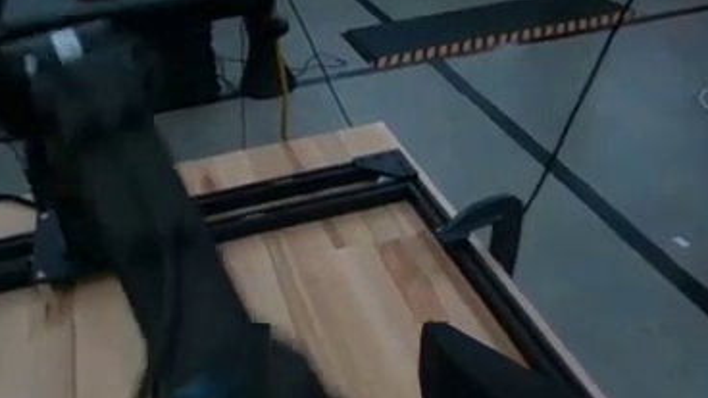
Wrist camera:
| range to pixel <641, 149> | 2.46 meters. |
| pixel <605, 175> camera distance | 2.32 meters. |
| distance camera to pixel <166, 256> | 0.24 meters. |
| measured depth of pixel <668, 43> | 3.22 meters. |
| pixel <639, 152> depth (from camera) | 2.43 meters. |
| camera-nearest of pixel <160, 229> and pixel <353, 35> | Pixel <160, 229>. |
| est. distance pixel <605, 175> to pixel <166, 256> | 2.29 meters. |
